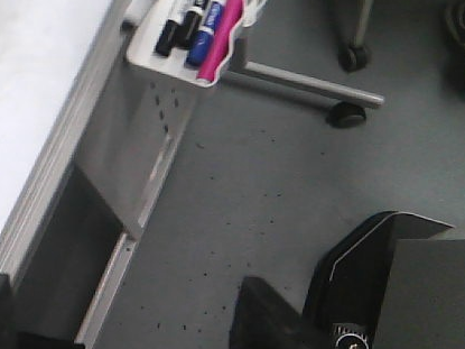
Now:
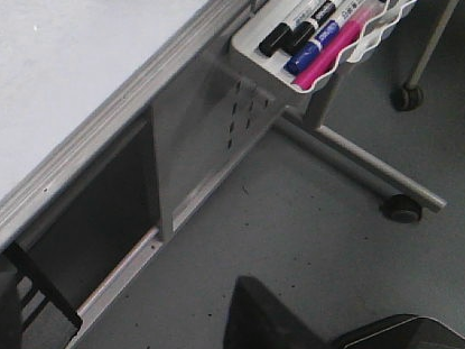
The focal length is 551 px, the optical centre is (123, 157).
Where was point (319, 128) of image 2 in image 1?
[247, 65]
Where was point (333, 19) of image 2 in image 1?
[214, 0]
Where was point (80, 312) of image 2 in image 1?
[79, 339]
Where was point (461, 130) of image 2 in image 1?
[378, 22]
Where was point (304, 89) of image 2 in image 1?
[210, 81]
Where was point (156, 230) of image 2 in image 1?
[125, 235]
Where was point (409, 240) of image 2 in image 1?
[362, 142]
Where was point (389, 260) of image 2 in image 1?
[349, 167]
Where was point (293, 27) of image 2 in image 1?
[180, 21]
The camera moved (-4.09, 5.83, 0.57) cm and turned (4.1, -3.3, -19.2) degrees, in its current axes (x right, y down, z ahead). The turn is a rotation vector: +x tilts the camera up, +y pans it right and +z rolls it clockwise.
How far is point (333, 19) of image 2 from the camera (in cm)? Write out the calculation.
Match in image 1: (214, 0)
Lens distortion: small
With the camera's turn undone = (214, 0) rotated by (-4.1, 3.3, 19.2) degrees = (285, 83)
Parallax in y = 83 - 19 = 64 px
Pixels from centre = 83 - 157 = -74 px
Depth = (focal length * move down - pixels from centre * move ahead) / parallax = (551 * 5.83 - (-74) * 0.57) / 64 = (3212.33 - (-42.18)) / 64 = 3254.51 / 64 = 50.9 cm
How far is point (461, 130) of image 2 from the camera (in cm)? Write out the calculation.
Match in image 1: (378, 22)
Lens distortion: too large to triangulate
Depth by eye ≈ 118.1 cm
